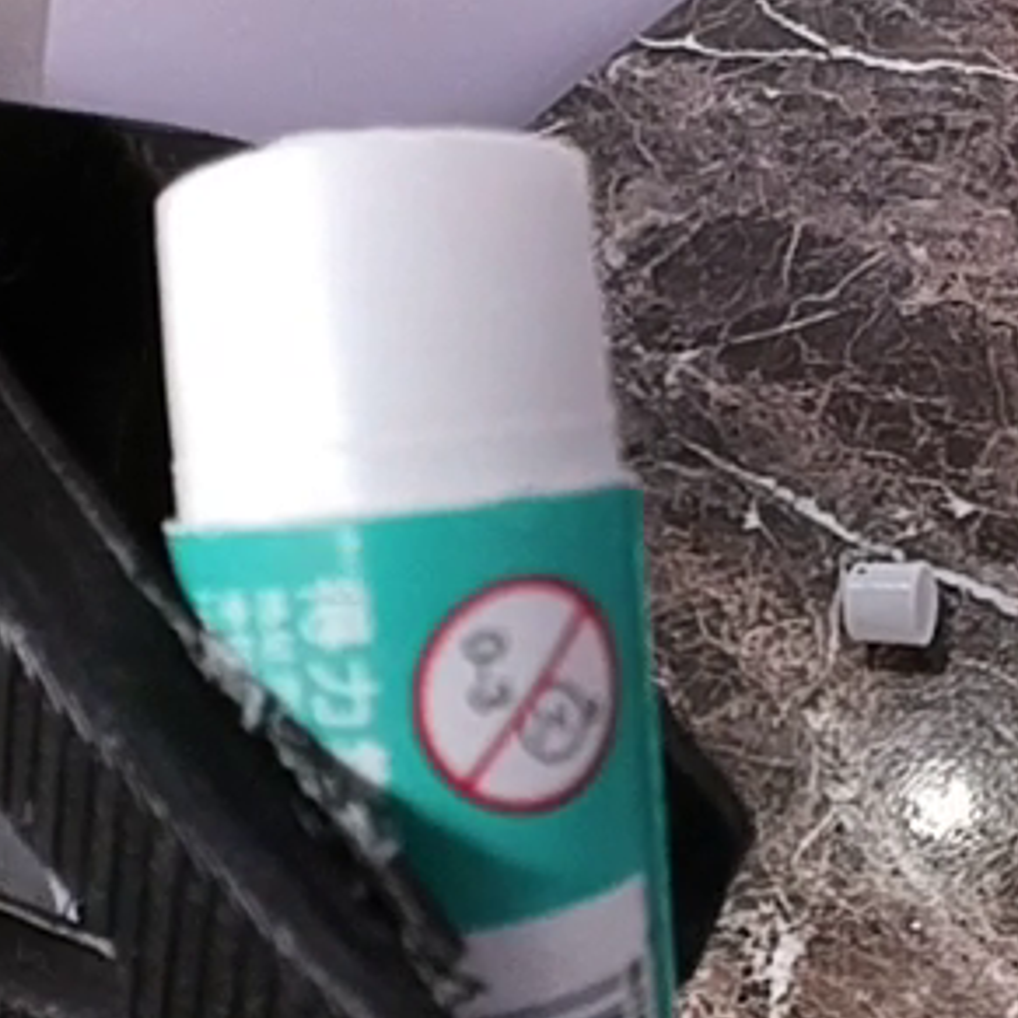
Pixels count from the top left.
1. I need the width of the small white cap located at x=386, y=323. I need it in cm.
about 2.0cm
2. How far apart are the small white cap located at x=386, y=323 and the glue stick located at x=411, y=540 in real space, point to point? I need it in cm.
about 0.9cm
